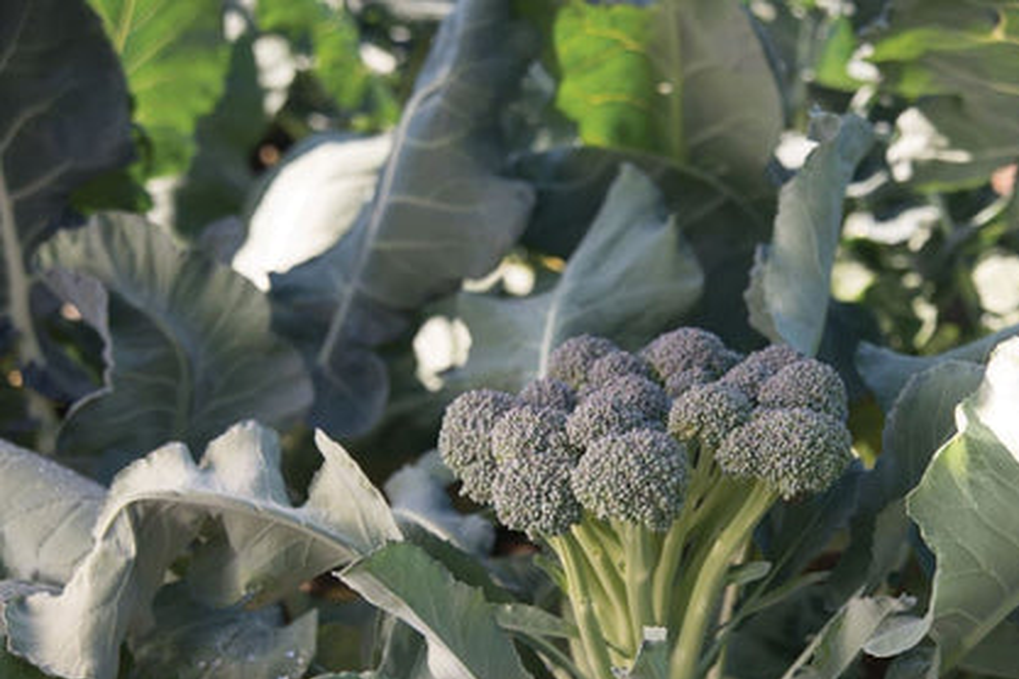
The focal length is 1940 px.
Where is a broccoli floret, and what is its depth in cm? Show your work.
Pixel: (788, 450)
Endpoints: (719, 450), (849, 450)
Size in pixels = 849 − 719 = 130 px
True size ≈ 4.2 cm
Distance from the camera = focal length × true size / size in pixels = 1940 × 4.2 / 130 = 62.7 cm
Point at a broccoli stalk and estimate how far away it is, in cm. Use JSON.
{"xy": [646, 519], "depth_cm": 61.5}
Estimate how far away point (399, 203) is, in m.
0.877
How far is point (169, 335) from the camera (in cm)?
81.6
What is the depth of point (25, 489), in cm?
70.9
